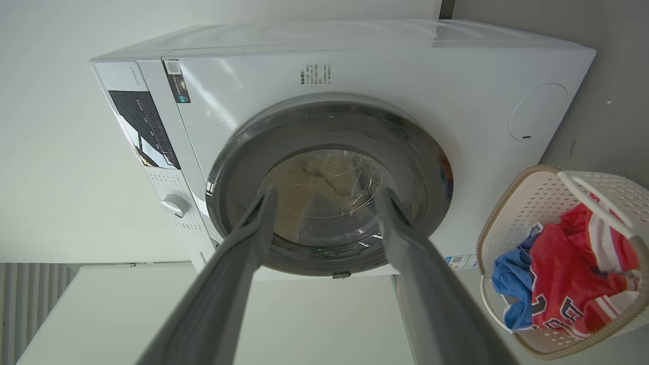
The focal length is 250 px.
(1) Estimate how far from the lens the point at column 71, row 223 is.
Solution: Depth: 136.1cm.
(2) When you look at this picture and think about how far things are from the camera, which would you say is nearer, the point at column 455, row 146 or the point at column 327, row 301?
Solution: The point at column 455, row 146, I think.
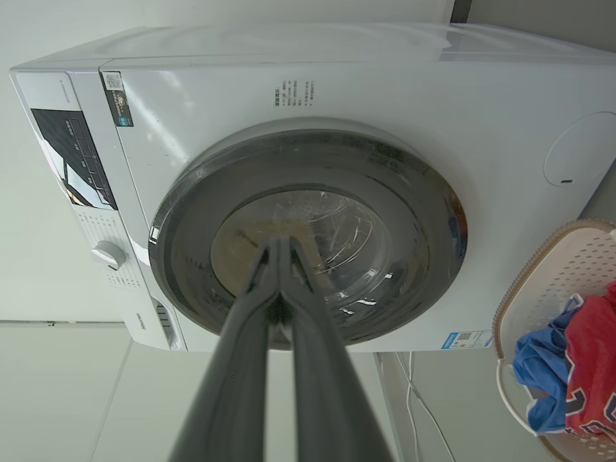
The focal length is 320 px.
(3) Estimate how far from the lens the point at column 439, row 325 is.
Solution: Depth: 70.6cm.
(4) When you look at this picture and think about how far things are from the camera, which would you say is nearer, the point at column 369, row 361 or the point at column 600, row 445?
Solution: The point at column 600, row 445, I think.
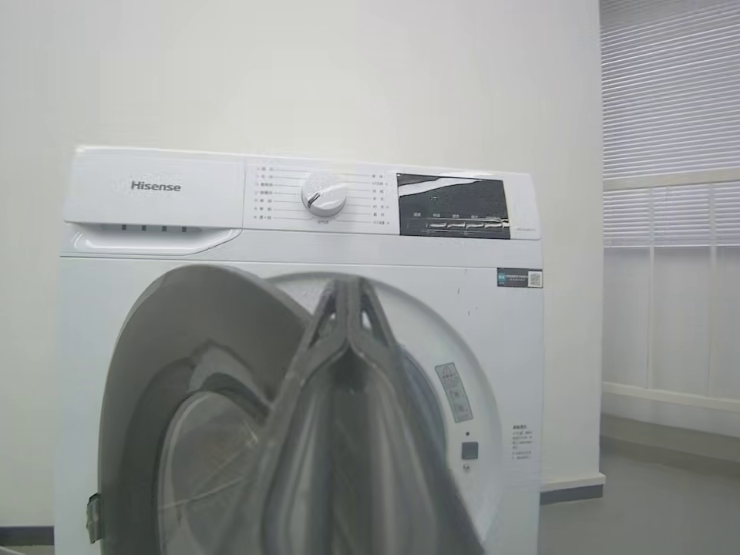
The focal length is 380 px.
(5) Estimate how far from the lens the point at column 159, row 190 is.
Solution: Depth: 42.6cm.
